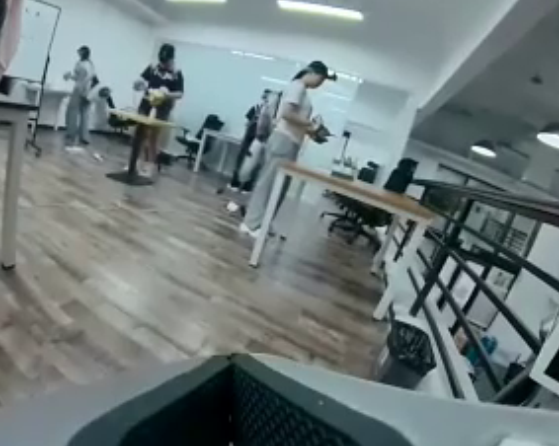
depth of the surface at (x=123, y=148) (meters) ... 4.4
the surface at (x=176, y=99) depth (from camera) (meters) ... 3.2
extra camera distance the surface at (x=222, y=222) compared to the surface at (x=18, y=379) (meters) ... 2.1
